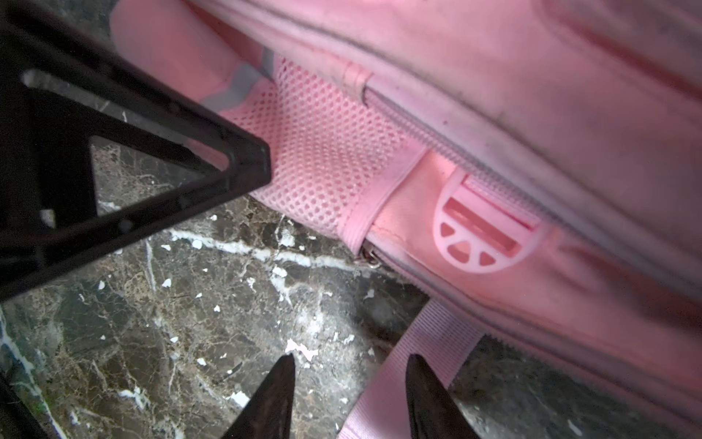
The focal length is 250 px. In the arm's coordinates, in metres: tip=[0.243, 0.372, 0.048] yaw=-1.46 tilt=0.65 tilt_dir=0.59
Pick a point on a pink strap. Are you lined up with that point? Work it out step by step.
Pink strap: at (440, 337)
Going straight down, the gripper lands at: (366, 340)
Error right in the picture ≈ 0.036 m
Error up in the picture ≈ 0.005 m
Picture right, in the arm's axes = (cos(yaw), sin(yaw)) = (cos(-1.46), sin(-1.46)) = (0.111, -0.994)
Picture up, in the arm's axes = (-sin(yaw), cos(yaw)) = (0.994, 0.111)
Move = error right × picture right + error up × picture up = 0.036 × (0.111, -0.994) + 0.005 × (0.994, 0.111) = (0.009, -0.035) m
Target = tip + move = (0.243, 0.372) + (0.009, -0.035) = (0.252, 0.337) m
Distance to move = √(0.009² + (-0.035)²) = 0.036 m
Lined up (within 0.02 m)? 0.036 ≥ 0.02, so no
